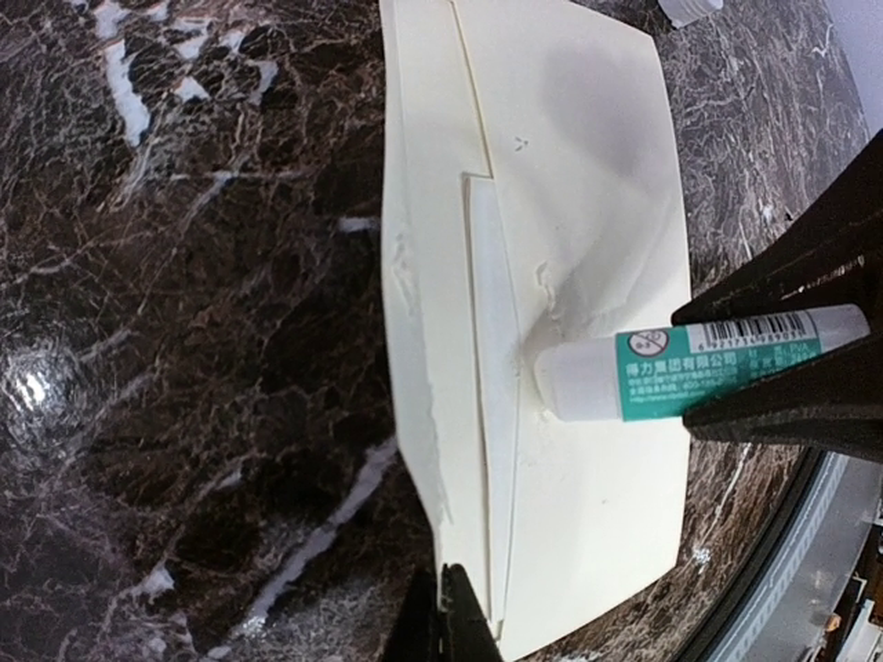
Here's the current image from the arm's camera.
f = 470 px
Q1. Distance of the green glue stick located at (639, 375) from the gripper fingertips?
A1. Approximately 0.065 m

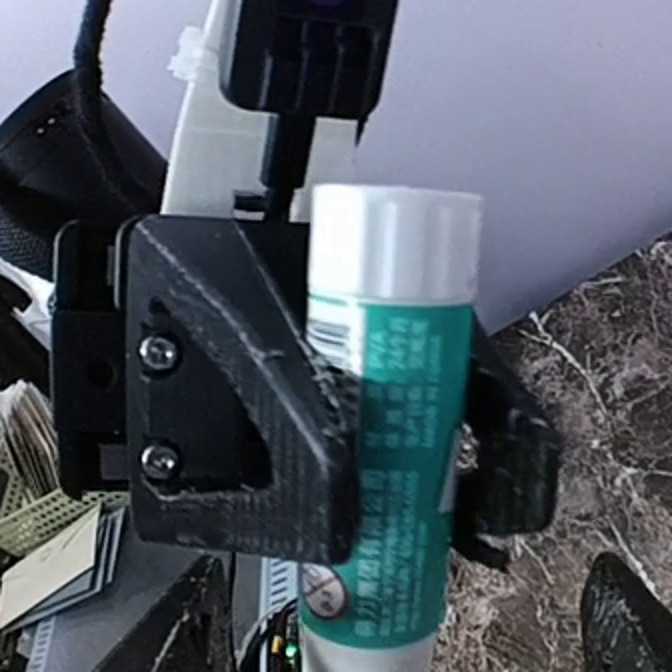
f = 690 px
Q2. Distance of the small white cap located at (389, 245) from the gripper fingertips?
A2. Approximately 0.052 m

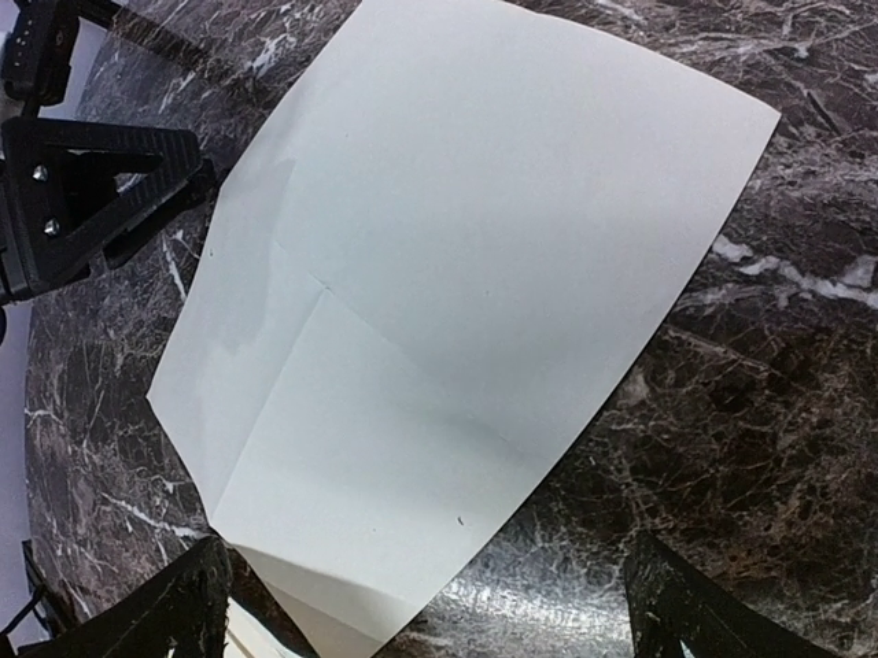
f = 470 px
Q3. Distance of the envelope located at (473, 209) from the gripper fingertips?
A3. Approximately 0.108 m

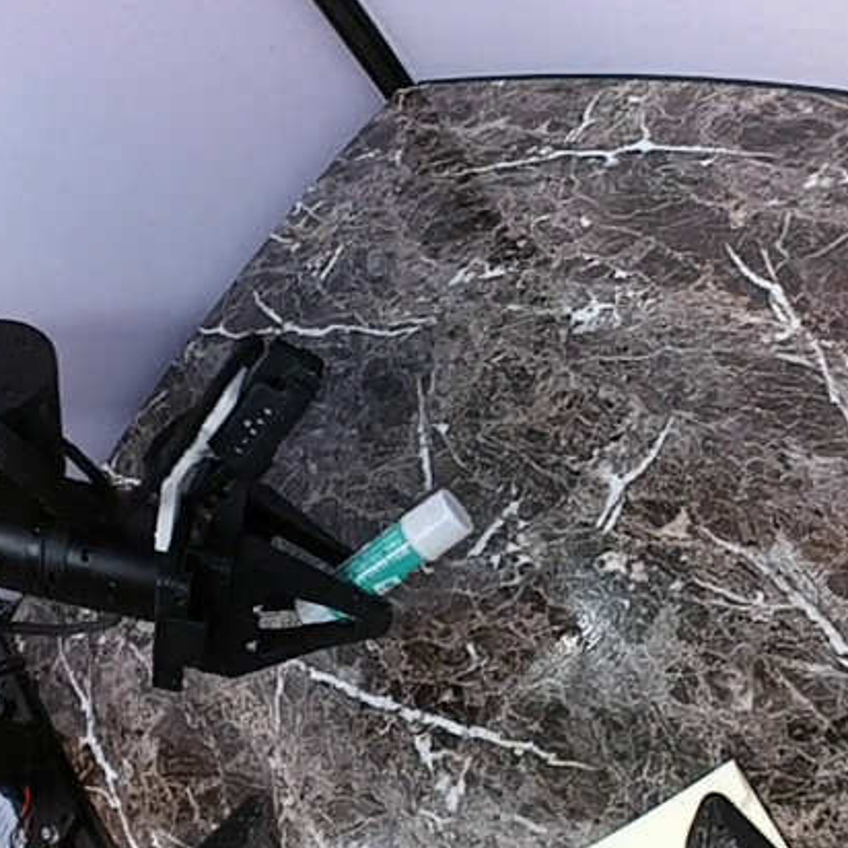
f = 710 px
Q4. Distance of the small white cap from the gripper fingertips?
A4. Approximately 0.209 m

